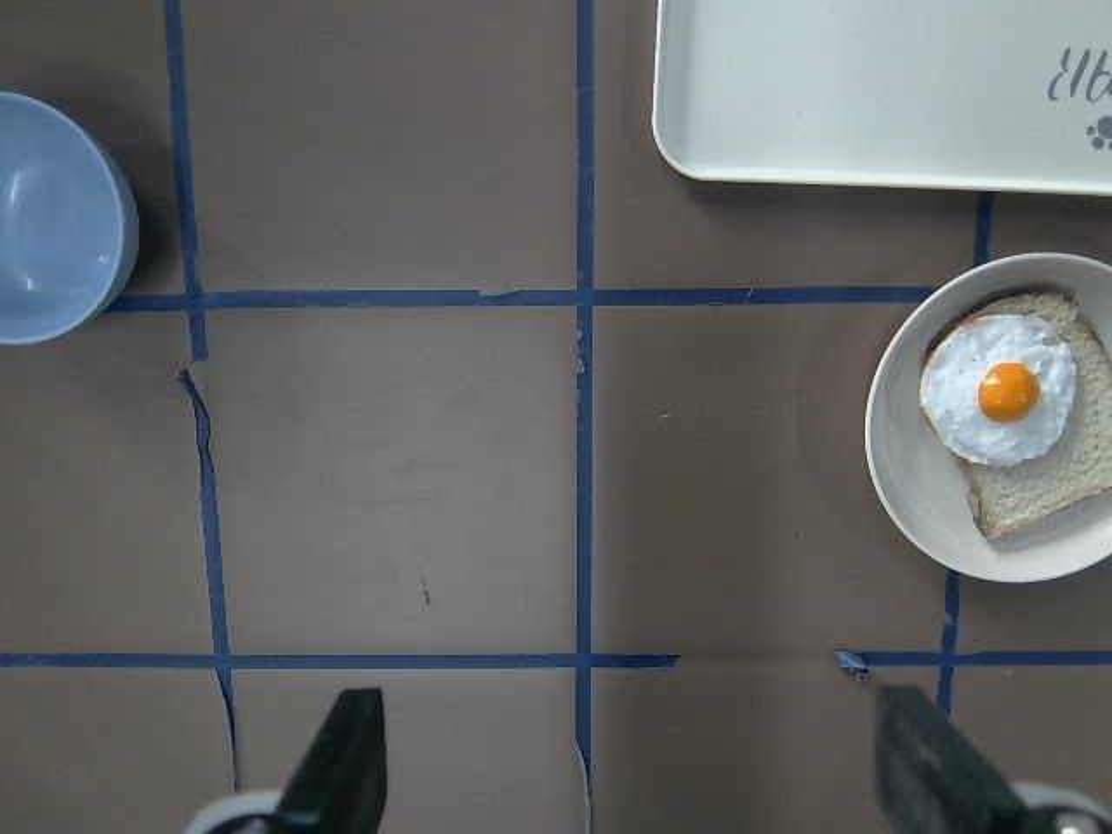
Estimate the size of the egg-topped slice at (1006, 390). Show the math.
True size ≈ 9.1 cm
Opposite edges: (920, 390), (1074, 390)
Size in the image = 1074 − 920 = 154 px
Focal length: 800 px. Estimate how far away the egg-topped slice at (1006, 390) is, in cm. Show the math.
Depth = focal length × true size ÷ size in the image = 800 × 9.1 ÷ 154 = 47.3 cm
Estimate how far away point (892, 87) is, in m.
0.47
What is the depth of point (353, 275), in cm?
49.0
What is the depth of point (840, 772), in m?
0.55
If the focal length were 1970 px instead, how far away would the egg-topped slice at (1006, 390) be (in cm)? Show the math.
Depth = focal length × true size ÷ size in the image = 1970 × 9.1 ÷ 154 = 116.4 cm
